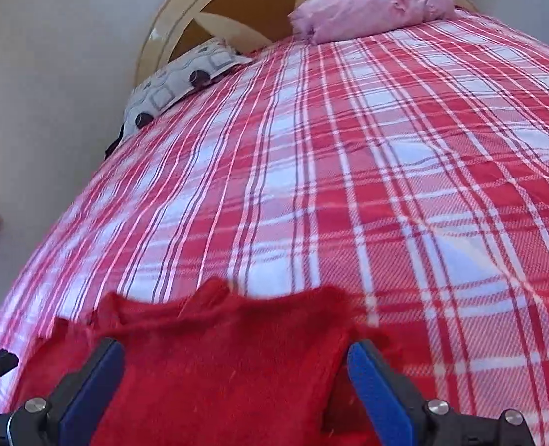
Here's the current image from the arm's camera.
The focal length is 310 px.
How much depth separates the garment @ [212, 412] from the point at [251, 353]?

2.7 cm

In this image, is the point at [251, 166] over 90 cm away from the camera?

no

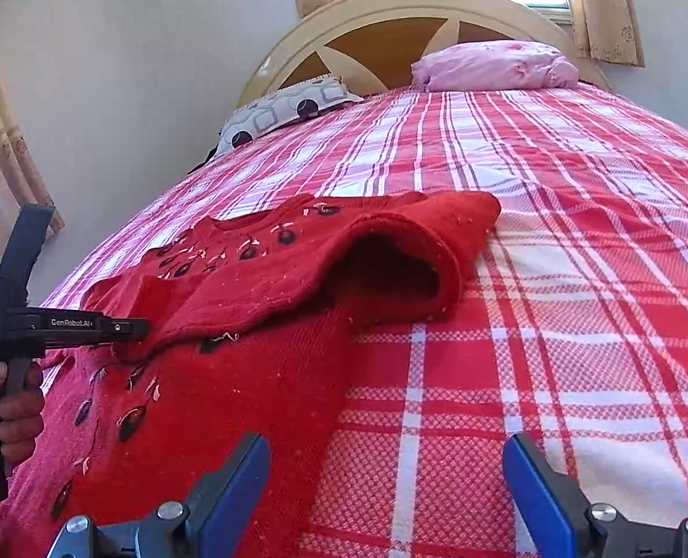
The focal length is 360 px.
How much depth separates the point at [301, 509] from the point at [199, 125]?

180.5 cm

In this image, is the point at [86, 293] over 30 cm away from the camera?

yes

